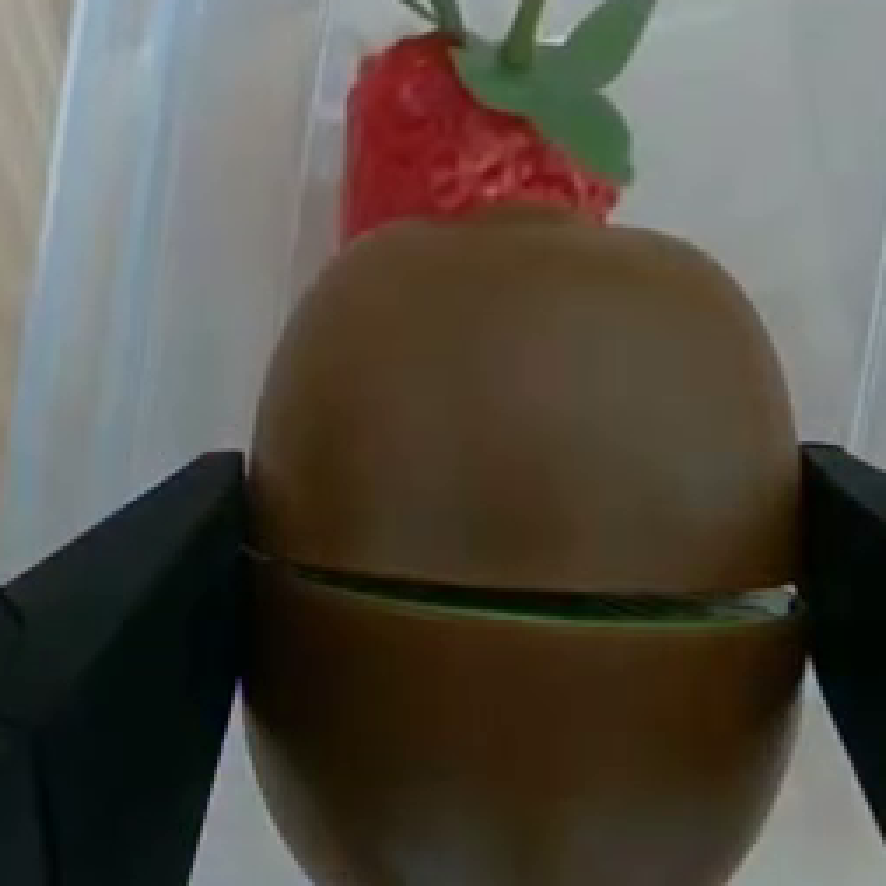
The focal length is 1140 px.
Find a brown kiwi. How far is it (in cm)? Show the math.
Pixel: (520, 421)
Opposite edges: (253, 567), (796, 567)
Size in pixels = 796 - 253 = 543 px
Real size ~ 4.5 cm
Distance from the camera = focal length * real size / size in pixels = 1140 * 4.5 / 543 = 9.4 cm
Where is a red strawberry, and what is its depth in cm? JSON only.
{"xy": [467, 131], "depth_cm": 12.2}
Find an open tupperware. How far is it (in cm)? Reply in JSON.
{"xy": [99, 197], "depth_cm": 14.4}
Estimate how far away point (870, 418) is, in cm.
15.6
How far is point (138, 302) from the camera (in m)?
0.14
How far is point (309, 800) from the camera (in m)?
0.09
